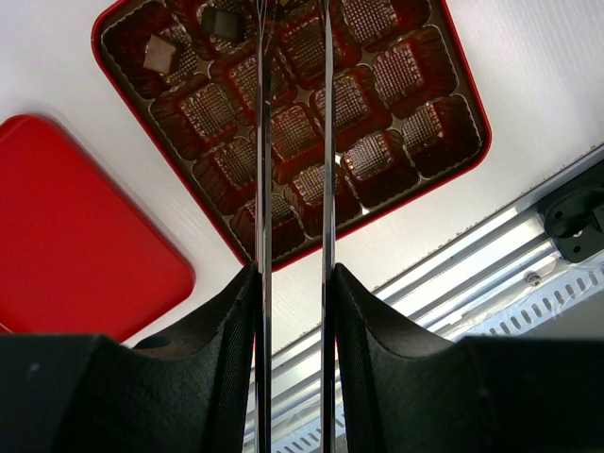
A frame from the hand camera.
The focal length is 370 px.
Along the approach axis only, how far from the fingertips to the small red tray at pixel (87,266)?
approximately 94 millimetres
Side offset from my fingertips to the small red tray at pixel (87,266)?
left by 178 millimetres
